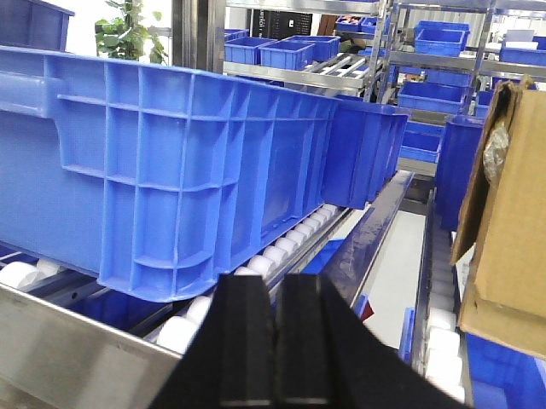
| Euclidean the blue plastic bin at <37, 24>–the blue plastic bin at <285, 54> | 172.3 centimeters |
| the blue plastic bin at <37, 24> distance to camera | 118.7 centimeters |
